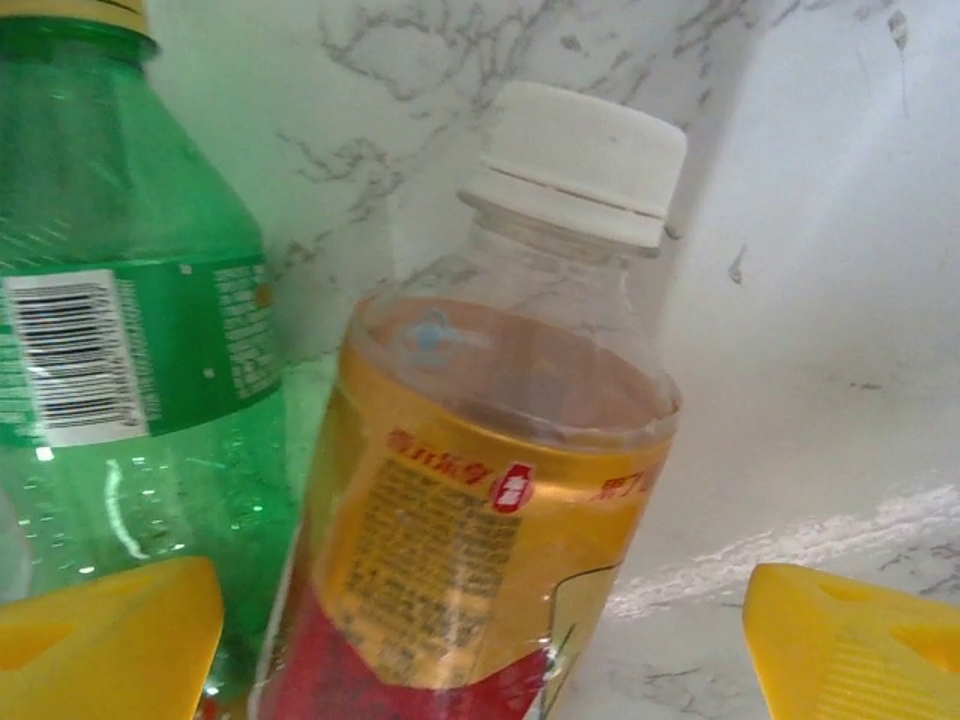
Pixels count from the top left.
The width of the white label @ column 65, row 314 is 2 cm.
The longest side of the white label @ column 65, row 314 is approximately 3 cm.
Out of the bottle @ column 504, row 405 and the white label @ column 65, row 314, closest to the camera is the bottle.
